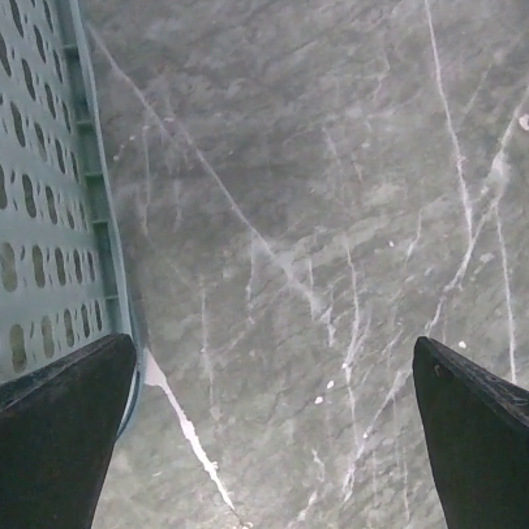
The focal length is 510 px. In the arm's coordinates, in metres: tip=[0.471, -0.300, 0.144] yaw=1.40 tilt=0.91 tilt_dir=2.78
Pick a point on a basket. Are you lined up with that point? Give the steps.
Basket: pixel (1, 274)
Spot straight below the gripper: (241, 326)
Error right in the image: about -0.083 m
Error up in the image: about 0.022 m
Image right, in the arm's axes = (cos(yaw), sin(yaw)) = (cos(1.40), sin(1.40)) = (0.170, 0.985)
Image up, in the arm's axes = (-sin(yaw), cos(yaw)) = (-0.985, 0.170)
Move = error right * image right + error up * image up = -0.083 * (0.170, 0.985) + 0.022 * (-0.985, 0.170) = (-0.036, -0.078) m
New position = tip + move = (0.471, -0.300) + (-0.036, -0.078) = (0.435, -0.378) m
Distance to move = sqrt((-0.036)^2 + (-0.078)^2) = 0.086 m
Lined up (within 0.02 m)? 0.086 >= 0.02, so no
